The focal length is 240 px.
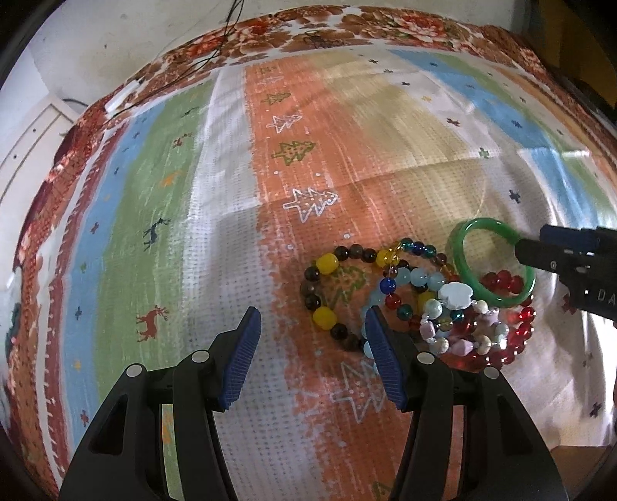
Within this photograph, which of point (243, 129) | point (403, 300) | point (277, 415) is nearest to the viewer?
point (277, 415)

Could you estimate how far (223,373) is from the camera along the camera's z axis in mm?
70

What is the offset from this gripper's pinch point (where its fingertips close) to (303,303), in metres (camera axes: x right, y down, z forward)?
(-0.005, -0.005, 0.013)

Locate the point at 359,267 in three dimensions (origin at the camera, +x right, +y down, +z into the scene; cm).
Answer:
(3.0, 0.8, 15.2)

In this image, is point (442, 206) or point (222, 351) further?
point (442, 206)

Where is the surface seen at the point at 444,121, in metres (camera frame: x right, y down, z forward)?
(0.154, -0.154, 0.213)

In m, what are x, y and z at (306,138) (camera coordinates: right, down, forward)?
(-0.006, -0.117, 0.219)

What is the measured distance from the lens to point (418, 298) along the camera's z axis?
13.0cm

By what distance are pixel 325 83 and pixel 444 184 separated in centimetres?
23.6

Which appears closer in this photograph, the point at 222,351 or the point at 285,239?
the point at 222,351

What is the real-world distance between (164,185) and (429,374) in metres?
0.279

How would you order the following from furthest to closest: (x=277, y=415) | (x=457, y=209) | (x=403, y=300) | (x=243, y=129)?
(x=243, y=129) > (x=457, y=209) > (x=403, y=300) > (x=277, y=415)

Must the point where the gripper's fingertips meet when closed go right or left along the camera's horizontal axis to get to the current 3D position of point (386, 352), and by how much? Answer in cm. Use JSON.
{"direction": "right", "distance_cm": 2.9}

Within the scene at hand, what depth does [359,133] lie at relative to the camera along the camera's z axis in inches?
8.41

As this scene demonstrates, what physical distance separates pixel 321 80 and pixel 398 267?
1.010 ft

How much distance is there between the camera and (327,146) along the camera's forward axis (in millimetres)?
210

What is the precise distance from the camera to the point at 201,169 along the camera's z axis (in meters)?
0.219

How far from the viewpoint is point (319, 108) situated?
0.803 ft

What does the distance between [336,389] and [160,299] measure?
14.0 centimetres

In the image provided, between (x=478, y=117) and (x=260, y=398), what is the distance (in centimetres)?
37.8

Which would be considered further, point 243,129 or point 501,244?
point 243,129

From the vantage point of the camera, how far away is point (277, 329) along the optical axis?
13.7cm

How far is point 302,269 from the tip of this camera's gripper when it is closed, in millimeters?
35

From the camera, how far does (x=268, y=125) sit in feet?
0.790

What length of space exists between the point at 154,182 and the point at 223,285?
17.6cm

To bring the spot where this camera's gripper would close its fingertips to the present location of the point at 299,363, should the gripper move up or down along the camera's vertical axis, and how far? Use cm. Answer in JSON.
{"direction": "down", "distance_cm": 2.8}

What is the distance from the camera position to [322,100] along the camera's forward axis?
25.4cm
